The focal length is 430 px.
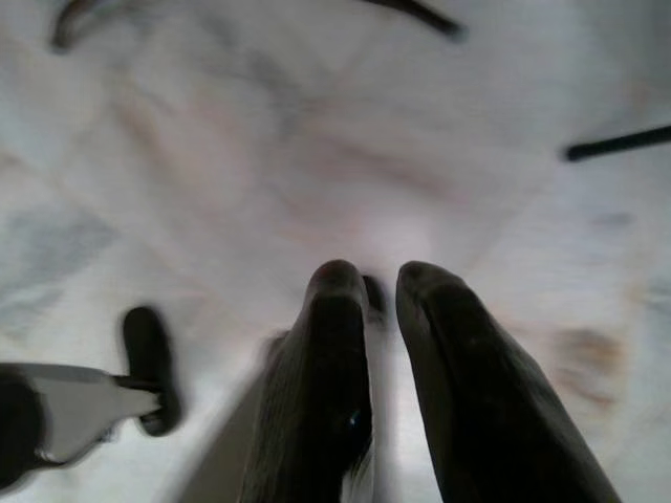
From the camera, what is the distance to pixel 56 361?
2.205 ft

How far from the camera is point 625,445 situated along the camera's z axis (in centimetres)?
61.3

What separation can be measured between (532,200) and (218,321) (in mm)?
506

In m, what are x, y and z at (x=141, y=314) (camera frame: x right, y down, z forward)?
(-0.297, 0.104, 0.647)

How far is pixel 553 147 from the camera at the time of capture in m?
0.634

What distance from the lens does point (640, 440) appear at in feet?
2.005

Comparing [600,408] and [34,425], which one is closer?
[34,425]

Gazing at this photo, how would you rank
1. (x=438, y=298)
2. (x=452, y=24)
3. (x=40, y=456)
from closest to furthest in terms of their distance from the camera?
(x=438, y=298) → (x=40, y=456) → (x=452, y=24)

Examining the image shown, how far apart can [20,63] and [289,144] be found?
0.554m

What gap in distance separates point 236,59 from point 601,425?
30.88 inches

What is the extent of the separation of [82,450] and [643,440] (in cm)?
73.0

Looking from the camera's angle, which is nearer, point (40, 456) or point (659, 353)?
point (40, 456)

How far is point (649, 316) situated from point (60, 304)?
2.953 feet

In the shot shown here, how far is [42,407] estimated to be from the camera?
38.1cm

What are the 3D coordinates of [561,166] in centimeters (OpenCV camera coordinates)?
(33.9, -12.1, 62.8)

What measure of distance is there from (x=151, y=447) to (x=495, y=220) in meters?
0.633

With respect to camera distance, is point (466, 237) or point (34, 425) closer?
point (34, 425)

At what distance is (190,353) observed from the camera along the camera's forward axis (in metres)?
0.654

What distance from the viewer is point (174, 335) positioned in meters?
0.656

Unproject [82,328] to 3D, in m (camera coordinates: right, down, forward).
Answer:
(-0.401, 0.130, 0.669)

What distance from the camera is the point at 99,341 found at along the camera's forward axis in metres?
0.666

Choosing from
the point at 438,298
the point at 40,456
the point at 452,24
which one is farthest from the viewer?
the point at 452,24

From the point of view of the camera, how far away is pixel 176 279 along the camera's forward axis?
2.150 feet
